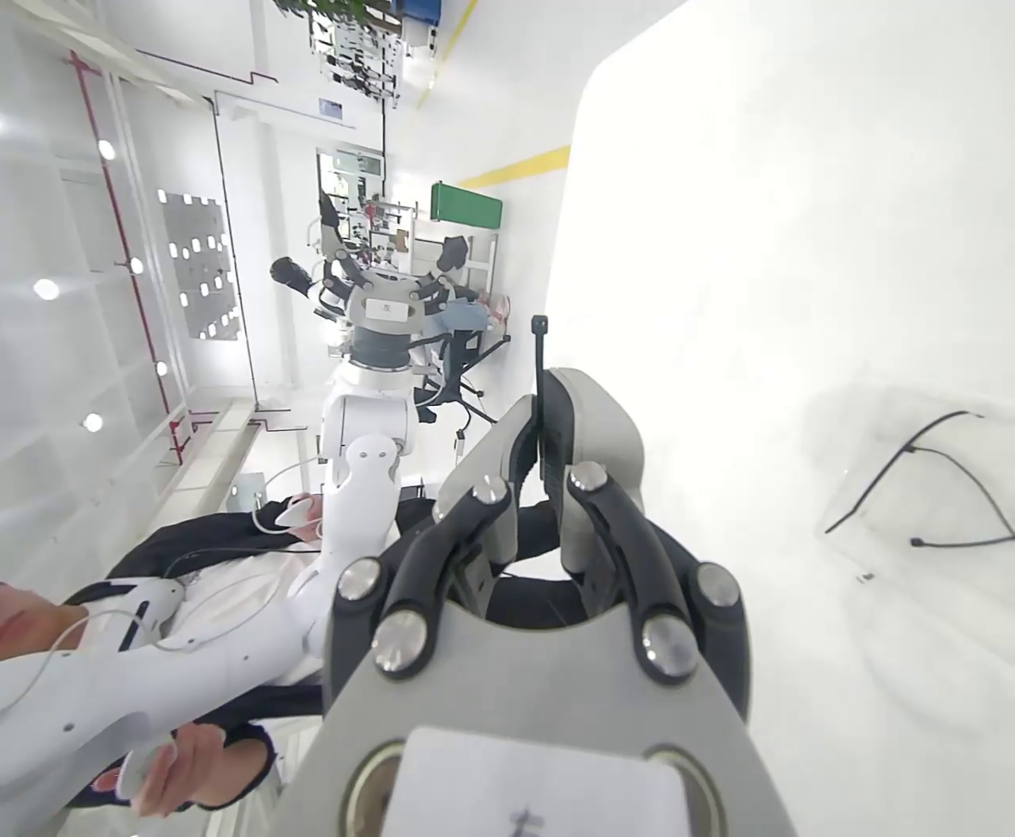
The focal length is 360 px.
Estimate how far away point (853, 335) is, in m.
0.21
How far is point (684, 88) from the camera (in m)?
0.33
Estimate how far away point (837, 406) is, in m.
0.22
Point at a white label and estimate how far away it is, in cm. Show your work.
Location: (460, 783)
Endpoints: (396, 782), (681, 782)
Apparent span = 681 − 396 = 285 px
Physical span ≈ 3.4 cm
Depth = focal length × physical span ÷ apparent span = 360 × 3.4 ÷ 285 = 4.3 cm
